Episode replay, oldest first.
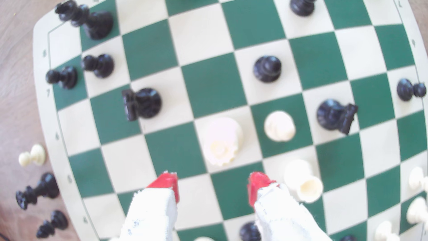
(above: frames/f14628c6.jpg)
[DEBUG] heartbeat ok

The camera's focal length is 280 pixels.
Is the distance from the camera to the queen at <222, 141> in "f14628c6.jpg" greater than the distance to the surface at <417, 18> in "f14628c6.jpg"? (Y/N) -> N
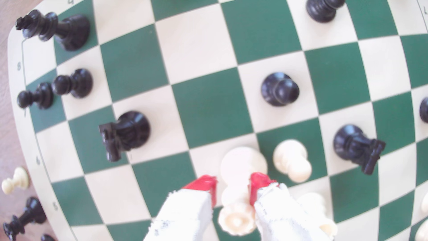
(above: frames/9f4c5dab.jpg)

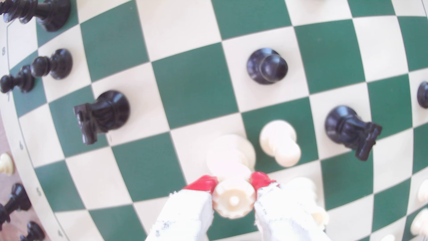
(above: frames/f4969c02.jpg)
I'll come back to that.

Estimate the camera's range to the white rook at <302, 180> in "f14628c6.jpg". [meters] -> 0.156
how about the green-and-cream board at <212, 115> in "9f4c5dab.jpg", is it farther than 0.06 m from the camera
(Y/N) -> Y
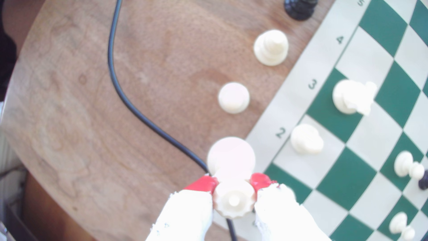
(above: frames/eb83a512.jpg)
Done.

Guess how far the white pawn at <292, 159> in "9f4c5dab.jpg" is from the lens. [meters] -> 0.131
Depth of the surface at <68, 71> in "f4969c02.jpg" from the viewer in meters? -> 0.132
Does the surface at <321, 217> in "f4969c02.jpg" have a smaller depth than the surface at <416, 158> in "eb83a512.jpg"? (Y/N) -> Y
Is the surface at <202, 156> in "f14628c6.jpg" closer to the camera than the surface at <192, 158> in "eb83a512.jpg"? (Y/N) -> N
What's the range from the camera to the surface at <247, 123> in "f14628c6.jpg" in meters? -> 0.183
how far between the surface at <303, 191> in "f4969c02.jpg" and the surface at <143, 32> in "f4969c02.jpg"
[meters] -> 0.119
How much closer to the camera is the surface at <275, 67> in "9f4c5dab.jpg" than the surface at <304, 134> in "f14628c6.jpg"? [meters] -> 0.038
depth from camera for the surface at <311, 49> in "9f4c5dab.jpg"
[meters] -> 0.142
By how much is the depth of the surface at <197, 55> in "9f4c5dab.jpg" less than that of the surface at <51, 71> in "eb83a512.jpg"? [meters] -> 0.034
